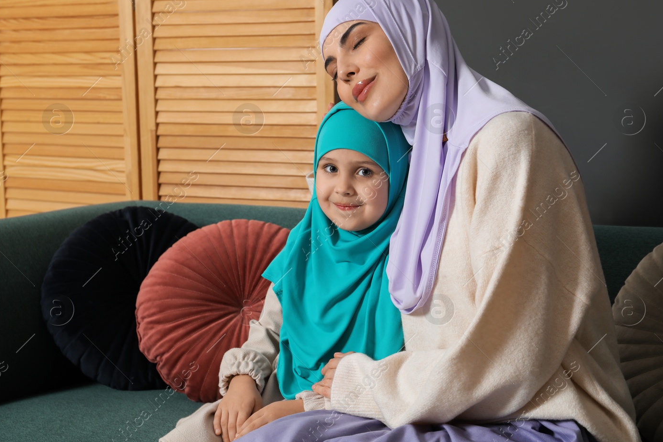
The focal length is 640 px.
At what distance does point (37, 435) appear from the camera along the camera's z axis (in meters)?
1.58

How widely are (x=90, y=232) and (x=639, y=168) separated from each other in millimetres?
1638

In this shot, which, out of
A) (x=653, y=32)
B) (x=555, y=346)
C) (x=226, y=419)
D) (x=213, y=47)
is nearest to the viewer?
(x=555, y=346)

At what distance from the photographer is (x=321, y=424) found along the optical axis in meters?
1.13

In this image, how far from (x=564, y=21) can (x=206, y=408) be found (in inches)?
58.7

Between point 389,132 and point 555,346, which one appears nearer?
point 555,346

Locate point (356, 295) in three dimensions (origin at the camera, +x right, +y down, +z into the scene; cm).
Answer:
(5, 16, 133)

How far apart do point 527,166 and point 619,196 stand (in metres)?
0.97

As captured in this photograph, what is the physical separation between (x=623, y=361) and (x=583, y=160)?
2.20 ft

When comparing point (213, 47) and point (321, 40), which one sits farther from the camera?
point (213, 47)

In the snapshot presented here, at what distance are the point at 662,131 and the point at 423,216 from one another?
1.02 m

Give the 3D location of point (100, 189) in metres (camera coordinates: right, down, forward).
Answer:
(-0.99, -0.14, 2.77)

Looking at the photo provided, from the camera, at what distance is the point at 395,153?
1313mm

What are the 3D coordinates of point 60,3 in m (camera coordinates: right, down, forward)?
(-1.14, -0.92, 2.71)

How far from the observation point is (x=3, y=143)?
2938mm

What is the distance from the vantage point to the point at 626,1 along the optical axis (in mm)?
1824

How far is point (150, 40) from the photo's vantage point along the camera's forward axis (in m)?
2.54

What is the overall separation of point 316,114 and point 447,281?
1297 millimetres

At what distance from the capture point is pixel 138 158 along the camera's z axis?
2660 millimetres

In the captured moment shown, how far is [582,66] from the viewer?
6.23 ft

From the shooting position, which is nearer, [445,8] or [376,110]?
[376,110]

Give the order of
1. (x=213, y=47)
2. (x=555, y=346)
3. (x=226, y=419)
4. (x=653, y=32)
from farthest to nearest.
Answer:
(x=213, y=47)
(x=653, y=32)
(x=226, y=419)
(x=555, y=346)

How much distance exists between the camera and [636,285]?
59.4 inches
